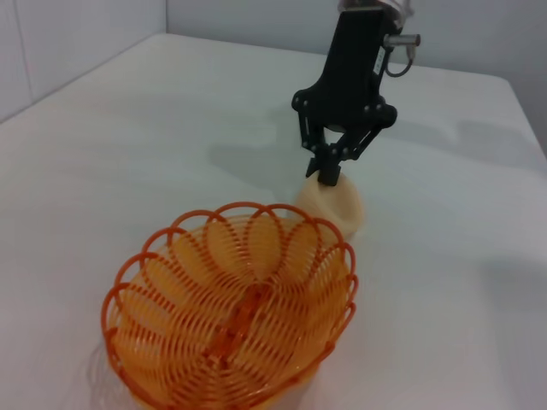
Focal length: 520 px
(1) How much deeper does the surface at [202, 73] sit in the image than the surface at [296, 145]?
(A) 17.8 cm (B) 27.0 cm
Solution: (A)
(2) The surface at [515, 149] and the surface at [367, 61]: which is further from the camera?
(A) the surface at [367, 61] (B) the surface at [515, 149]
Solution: (B)
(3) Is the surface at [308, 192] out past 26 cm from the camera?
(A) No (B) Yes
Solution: (B)
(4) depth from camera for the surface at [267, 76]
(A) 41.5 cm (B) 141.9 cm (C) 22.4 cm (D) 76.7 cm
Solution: (D)
